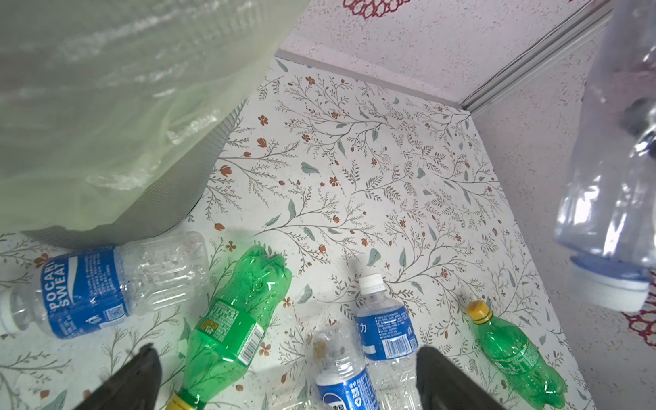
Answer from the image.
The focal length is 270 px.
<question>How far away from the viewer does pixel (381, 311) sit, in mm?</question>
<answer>320 mm</answer>
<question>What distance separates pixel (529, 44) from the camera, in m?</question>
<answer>0.654 m</answer>
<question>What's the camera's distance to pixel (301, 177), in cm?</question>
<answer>39.8 cm</answer>
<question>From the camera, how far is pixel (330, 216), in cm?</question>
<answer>39.8 cm</answer>
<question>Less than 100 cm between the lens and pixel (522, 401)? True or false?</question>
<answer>true</answer>
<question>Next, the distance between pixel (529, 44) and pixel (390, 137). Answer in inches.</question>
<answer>15.6 in</answer>
